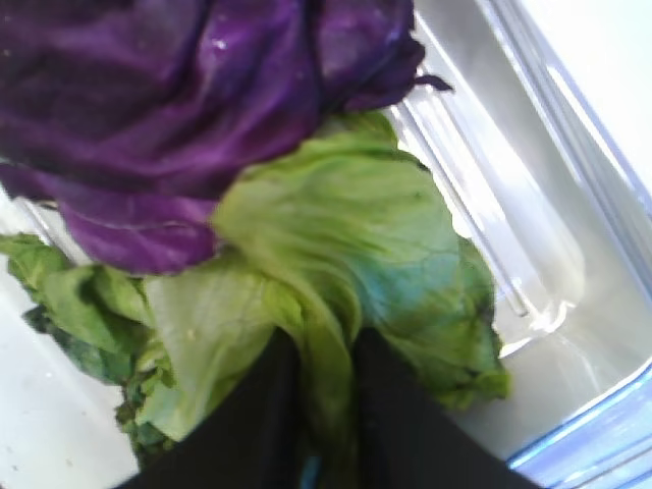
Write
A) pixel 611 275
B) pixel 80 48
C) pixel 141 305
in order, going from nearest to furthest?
1. pixel 80 48
2. pixel 141 305
3. pixel 611 275

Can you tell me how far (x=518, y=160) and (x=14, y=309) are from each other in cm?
15.1

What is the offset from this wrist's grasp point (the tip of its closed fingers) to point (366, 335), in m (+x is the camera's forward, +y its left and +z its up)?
(-0.008, -0.009, 0.009)

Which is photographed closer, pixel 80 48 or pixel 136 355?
pixel 80 48

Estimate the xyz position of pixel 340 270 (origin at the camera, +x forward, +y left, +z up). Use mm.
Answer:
(103, -2, -9)

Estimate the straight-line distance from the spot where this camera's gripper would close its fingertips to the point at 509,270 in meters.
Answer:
0.062

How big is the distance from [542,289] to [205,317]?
9.7 centimetres

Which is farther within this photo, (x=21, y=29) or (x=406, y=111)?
(x=406, y=111)

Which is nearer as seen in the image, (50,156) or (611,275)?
(50,156)

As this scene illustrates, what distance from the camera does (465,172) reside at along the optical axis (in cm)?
13.9

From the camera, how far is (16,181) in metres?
0.111

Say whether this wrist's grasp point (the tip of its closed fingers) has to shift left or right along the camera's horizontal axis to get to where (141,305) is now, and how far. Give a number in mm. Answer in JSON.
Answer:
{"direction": "left", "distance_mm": 43}

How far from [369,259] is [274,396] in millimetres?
34

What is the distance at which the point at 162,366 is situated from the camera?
11.6 cm

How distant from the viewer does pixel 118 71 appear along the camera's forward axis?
0.093 meters

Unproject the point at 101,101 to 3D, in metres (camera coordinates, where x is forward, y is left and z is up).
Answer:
(0.096, 0.043, 0.024)

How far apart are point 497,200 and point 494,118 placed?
23 mm

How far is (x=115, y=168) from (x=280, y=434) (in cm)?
6.1

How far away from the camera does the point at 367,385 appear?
9.1 cm

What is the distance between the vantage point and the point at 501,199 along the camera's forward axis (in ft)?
0.462

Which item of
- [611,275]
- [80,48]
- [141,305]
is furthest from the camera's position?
[611,275]

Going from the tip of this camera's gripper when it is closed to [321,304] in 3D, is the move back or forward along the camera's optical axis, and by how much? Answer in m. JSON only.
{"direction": "back", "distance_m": 0.021}

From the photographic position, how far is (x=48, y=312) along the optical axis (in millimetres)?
125

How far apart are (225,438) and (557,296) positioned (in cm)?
11.1

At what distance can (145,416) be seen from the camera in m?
0.115

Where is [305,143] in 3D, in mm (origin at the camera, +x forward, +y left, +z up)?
(101, 5, 18)

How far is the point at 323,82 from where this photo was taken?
0.336 ft
